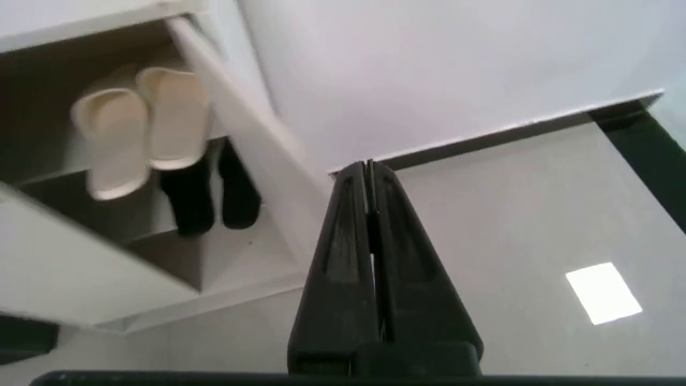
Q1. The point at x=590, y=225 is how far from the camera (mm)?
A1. Approximately 1012mm.

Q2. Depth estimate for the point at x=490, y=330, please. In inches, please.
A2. It's 36.1in away.

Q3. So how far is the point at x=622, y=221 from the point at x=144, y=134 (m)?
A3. Straight line: 1.220m.

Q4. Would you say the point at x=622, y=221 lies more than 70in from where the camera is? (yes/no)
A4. No.

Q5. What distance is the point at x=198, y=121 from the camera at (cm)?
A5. Roughly 50.2cm from the viewpoint.

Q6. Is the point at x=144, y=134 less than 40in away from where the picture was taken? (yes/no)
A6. Yes.

